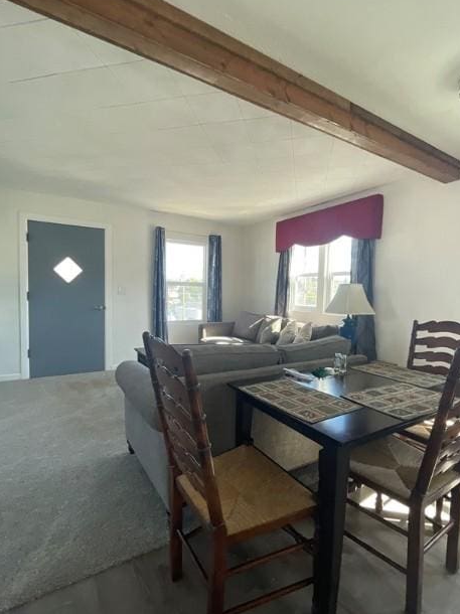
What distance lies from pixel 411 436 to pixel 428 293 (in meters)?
1.89

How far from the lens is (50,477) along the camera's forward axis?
2.08 meters

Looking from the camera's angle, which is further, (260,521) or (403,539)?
(403,539)

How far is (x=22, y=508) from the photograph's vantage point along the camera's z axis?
178 cm

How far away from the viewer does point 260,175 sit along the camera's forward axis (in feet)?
10.7

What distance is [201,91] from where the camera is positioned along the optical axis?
6.29 feet

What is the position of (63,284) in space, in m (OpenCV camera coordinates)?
(-2.21, -0.30, 4.36)

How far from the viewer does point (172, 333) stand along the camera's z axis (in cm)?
534

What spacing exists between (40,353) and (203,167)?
3.18 m

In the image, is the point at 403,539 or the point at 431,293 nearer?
the point at 403,539

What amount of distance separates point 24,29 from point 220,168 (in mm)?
1825

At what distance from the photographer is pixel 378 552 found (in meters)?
1.33

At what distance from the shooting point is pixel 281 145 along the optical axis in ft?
8.52

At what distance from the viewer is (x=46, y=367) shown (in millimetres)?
4304

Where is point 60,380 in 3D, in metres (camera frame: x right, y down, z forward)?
(-2.15, 0.95, 4.14)

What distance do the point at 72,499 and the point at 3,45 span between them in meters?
2.41

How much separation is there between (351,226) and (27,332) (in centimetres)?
424

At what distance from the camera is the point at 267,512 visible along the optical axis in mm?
1103

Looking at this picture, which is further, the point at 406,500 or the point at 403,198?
the point at 403,198

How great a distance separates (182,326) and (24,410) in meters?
2.64

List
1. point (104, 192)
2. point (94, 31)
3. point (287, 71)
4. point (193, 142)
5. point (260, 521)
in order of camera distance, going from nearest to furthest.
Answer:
1. point (260, 521)
2. point (94, 31)
3. point (287, 71)
4. point (193, 142)
5. point (104, 192)

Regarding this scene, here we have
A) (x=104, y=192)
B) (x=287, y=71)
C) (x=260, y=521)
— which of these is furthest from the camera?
(x=104, y=192)

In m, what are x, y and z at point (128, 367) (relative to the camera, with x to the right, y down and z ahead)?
(-0.67, 0.40, 2.13)
